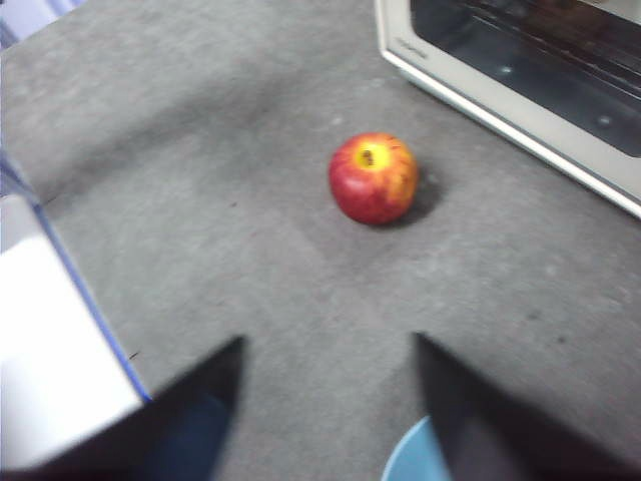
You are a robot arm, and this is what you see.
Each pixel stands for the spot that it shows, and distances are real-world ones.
Please compute the straight-line distance between the point at x=540, y=125 and the point at x=209, y=410. A rough figure will do.
~14 in
What's the depth to the point at x=540, y=125? A rough figure will do.
~14 in
Is the point at x=209, y=410 or the point at x=236, y=80 the nearer one?
the point at x=209, y=410
Which is nearer in depth, the point at x=198, y=366 or the point at x=358, y=156?
the point at x=198, y=366
Please report the distance between the lens and the point at x=622, y=201. A rough figure will do.
~13 in
